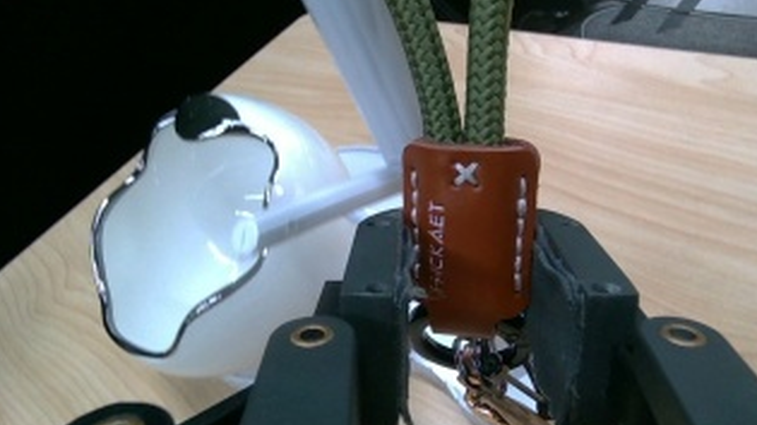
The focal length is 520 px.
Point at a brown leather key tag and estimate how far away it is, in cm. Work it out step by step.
Position in the image: (469, 183)
Edges: (472, 145), (472, 334)
Span in the image = 334 - 145 = 189 px
Physical span ≈ 3.2 cm
Distance from the camera = focal length × physical span / span in the image = 520 × 3.2 / 189 = 8.8 cm
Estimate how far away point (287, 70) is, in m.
0.488
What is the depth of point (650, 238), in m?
0.253
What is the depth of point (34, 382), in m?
0.330
